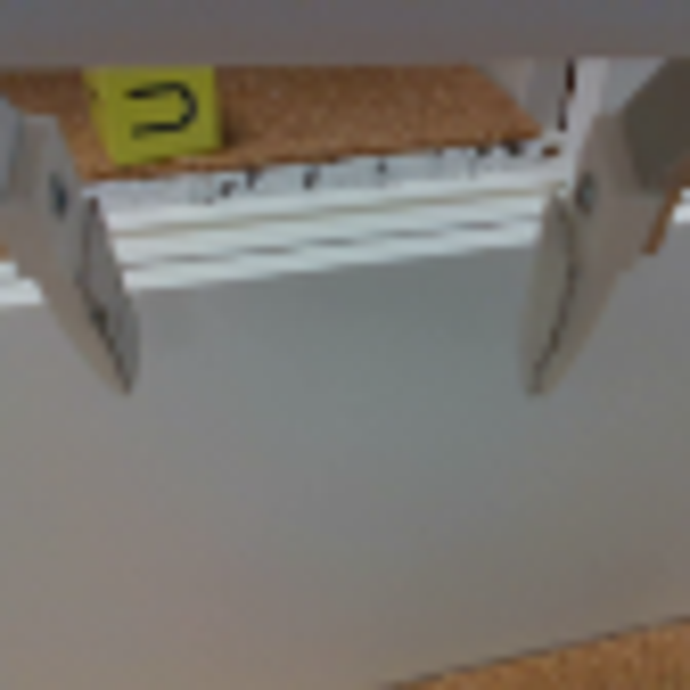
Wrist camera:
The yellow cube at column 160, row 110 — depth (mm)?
738mm.
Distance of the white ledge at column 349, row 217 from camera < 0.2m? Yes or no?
No.
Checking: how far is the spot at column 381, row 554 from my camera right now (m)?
0.327m.
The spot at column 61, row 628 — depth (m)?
0.308m.
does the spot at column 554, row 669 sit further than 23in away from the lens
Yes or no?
No.
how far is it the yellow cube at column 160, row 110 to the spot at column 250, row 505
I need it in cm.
53.1cm.
